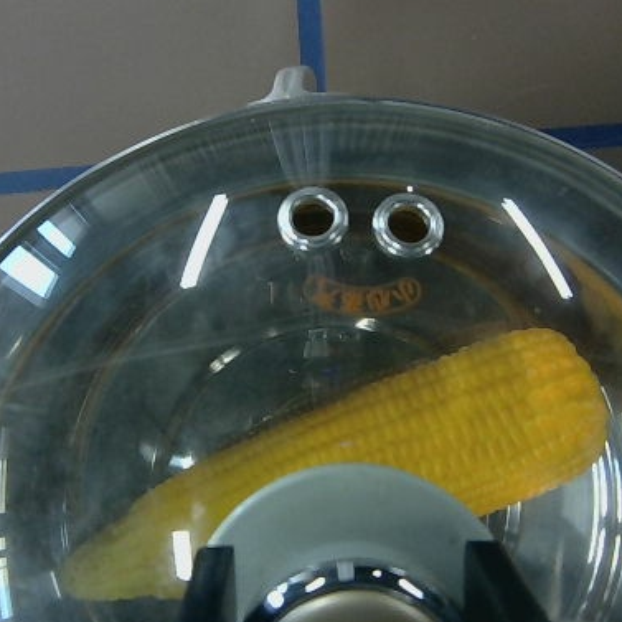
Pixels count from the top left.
| the lid sideways distance from gripper (centimeters) | 2 to the left |
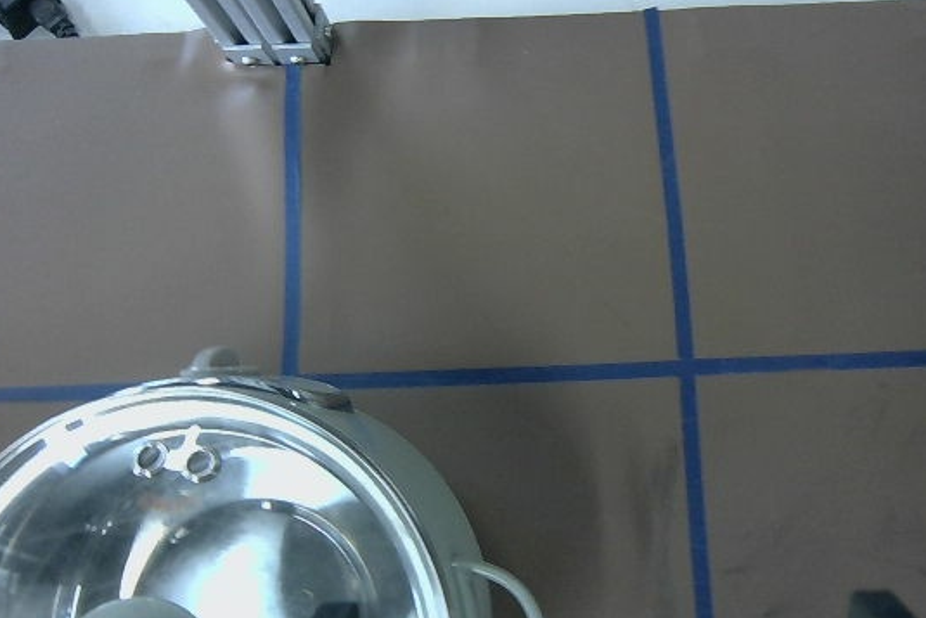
| the lid at (167, 508) sideways distance from gripper (centimeters) | 21 to the left |
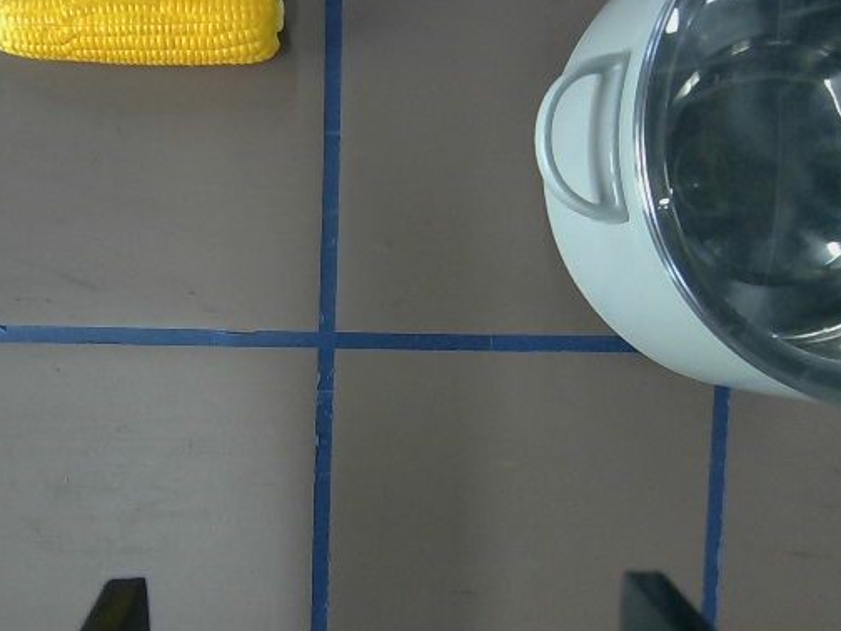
| the lid sideways distance from gripper (centimeters) | 21 to the right |
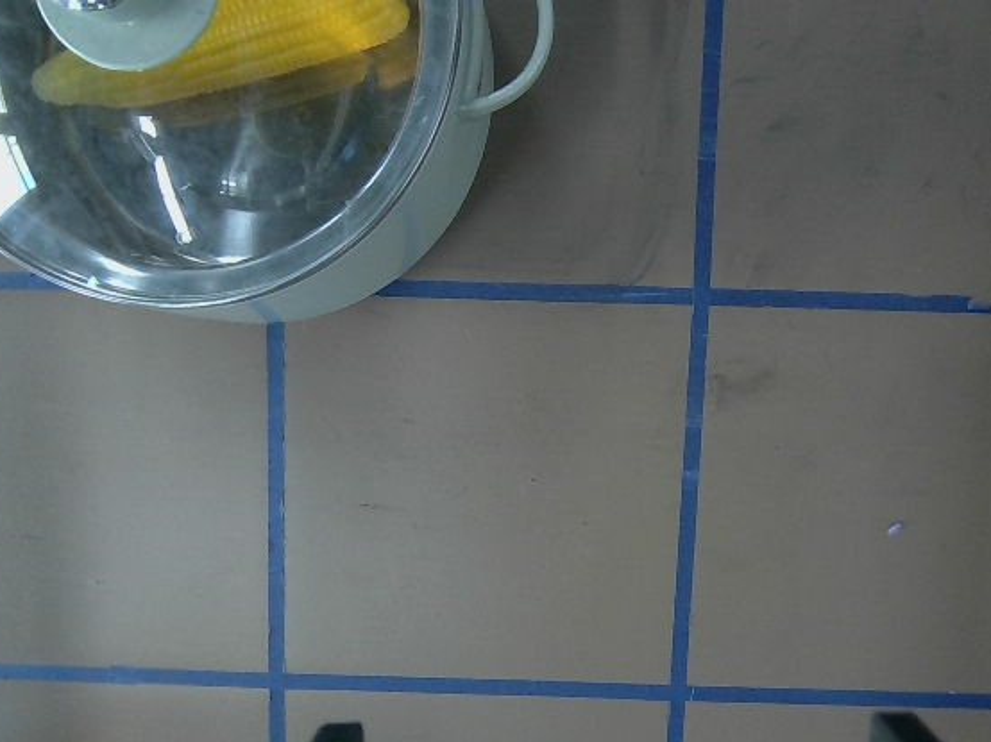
| the corn at (256, 40) sideways distance from gripper (centimeters) | 14 to the left |
